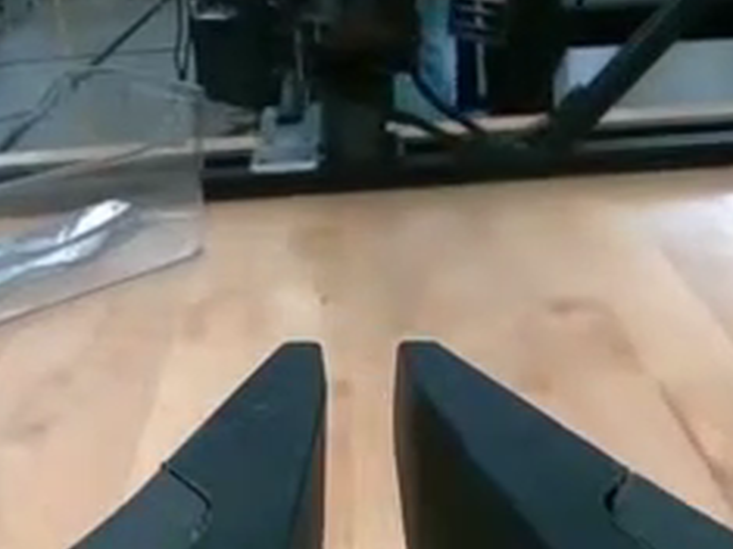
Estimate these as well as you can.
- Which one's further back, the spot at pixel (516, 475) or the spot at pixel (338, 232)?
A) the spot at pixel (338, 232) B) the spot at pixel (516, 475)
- A
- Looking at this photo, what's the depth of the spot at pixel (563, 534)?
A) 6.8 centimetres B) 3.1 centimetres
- A
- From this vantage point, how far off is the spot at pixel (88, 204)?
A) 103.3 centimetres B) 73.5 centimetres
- B
